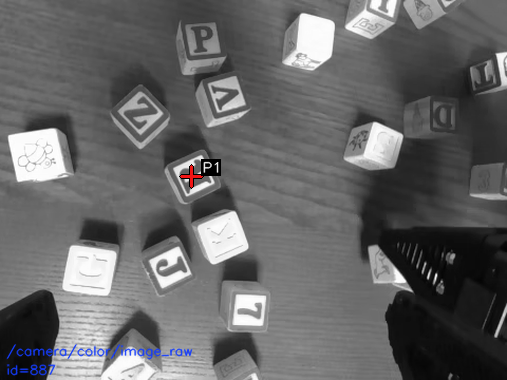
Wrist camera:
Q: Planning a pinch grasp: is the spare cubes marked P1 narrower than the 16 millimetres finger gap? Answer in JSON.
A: {"value": false}
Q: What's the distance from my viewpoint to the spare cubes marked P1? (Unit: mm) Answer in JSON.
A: {"value_mm": 240}
